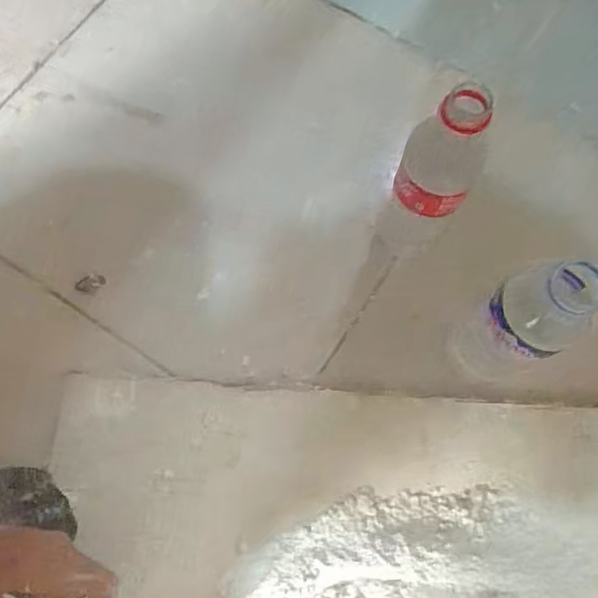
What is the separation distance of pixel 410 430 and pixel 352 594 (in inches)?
4.86

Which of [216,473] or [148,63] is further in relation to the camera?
[148,63]

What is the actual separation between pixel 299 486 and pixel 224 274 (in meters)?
0.19

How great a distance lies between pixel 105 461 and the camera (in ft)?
1.43

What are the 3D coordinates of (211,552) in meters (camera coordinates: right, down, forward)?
(-0.064, 0.184, 0.412)

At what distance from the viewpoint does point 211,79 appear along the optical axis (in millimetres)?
574

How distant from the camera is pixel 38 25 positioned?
60.1 centimetres

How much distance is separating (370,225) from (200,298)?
16.1 cm

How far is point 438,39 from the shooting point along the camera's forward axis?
1.840ft

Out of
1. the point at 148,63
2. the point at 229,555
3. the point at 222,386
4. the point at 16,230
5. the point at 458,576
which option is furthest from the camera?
the point at 148,63

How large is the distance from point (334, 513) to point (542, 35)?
0.48 metres

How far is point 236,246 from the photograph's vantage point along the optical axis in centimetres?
50.5

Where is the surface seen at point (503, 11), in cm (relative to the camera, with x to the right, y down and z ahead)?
(20.3, -28.4, 56.1)

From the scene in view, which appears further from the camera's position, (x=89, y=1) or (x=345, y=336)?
(x=89, y=1)

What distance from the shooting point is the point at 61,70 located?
0.57m

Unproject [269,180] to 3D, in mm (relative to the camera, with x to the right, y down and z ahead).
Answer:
(-28, -113, 539)

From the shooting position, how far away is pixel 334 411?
444 millimetres

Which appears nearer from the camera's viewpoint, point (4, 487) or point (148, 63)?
point (4, 487)

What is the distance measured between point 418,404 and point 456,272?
112 mm

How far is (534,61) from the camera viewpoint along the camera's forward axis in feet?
1.79

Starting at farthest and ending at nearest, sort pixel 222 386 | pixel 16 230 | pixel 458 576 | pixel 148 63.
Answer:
1. pixel 148 63
2. pixel 16 230
3. pixel 222 386
4. pixel 458 576

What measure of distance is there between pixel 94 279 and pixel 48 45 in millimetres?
277

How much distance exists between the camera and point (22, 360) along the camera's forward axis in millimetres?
466
